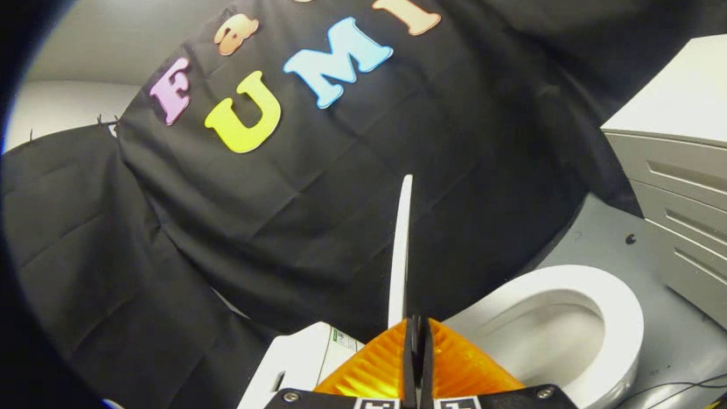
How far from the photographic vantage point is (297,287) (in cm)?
111.5

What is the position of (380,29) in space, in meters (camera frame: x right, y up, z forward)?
(0.028, 0.817, 0.968)

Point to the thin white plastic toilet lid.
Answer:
(401, 251)

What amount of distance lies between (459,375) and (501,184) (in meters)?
1.115

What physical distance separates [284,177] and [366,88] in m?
0.490

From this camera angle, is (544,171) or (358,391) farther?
(544,171)

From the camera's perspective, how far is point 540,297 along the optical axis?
39.5 cm

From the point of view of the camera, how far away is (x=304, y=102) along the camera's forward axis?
1.023m

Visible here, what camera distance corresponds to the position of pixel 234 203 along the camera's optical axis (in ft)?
3.504

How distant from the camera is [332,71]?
1000 mm

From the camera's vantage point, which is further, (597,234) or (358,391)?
(597,234)

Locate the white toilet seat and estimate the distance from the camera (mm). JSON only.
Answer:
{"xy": [622, 313], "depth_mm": 222}

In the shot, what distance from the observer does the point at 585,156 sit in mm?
969

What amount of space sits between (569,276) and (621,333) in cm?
16.6

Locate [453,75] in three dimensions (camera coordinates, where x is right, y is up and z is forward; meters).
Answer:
(0.336, 0.590, 0.991)

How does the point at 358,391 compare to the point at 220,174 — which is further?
the point at 220,174

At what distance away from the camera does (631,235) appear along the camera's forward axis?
70.3cm

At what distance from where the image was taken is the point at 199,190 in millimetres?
1057

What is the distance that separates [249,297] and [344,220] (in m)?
0.571
